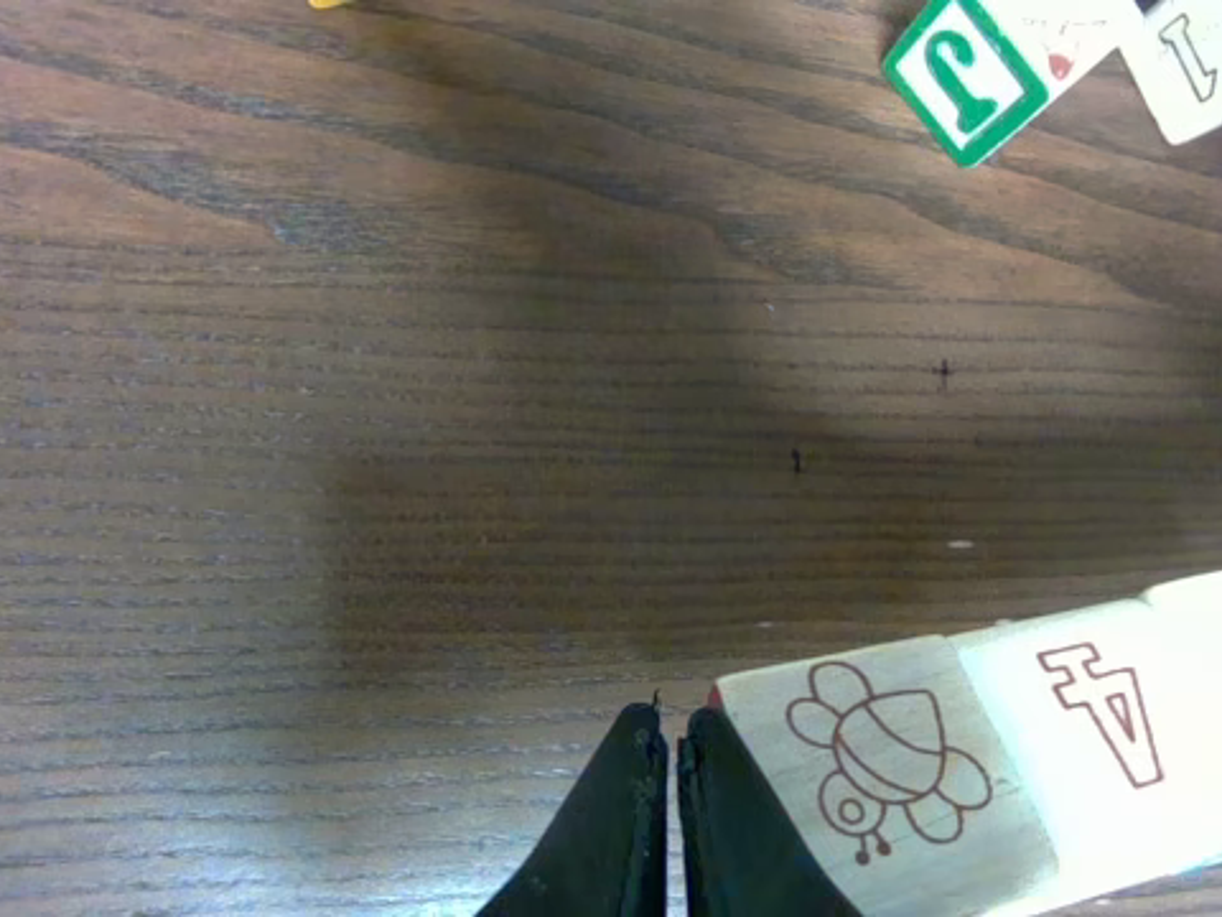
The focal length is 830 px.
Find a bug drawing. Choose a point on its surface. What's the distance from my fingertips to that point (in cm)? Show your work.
Where the fingertips would meet: at (671, 752), depth: about 9.5 cm
Bug drawing: at (902, 773), depth: about 8.9 cm
Forward = object depth - fingertip depth = 8.9 - 9.5 = -0.6 cm
Right of the fingertips: about 2.5 cm
Down from the fingertips: about 0.0 cm
Distance = sqrt(forward^2 + right^2 + down^2) = sqrt((-0.6)^2 + 2.5^2 + 0.0^2) = 2.6 cm
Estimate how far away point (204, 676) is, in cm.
13.0
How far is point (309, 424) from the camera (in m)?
0.139
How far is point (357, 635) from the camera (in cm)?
13.6
